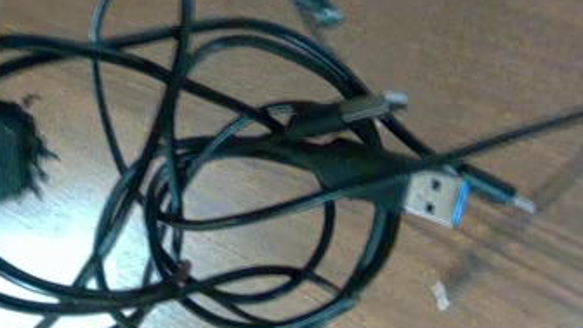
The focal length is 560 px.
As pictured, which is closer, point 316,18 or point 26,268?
point 316,18

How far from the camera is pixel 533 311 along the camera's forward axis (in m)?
0.332

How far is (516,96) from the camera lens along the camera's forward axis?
13.41 inches

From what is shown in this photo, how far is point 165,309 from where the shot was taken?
42.1cm

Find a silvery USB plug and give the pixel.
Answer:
[434, 198]

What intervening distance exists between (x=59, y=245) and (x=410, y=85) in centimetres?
31.3

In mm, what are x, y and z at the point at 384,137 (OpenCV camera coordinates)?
(56, -16, 366)

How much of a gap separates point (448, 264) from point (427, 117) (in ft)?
0.290

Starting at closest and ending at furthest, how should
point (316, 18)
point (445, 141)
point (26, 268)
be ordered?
point (445, 141)
point (316, 18)
point (26, 268)

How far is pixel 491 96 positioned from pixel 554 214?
0.240 feet

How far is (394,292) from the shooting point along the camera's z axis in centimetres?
35.9

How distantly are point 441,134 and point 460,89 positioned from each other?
0.028 meters

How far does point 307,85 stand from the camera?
385 mm

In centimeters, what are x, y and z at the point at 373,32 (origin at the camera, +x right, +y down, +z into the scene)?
(4.9, -8.2, 37.1)

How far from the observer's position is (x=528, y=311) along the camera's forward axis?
0.333 m

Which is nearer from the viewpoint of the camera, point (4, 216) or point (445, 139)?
point (445, 139)

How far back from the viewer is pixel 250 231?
39.7 centimetres

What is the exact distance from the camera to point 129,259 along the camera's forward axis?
1.429ft
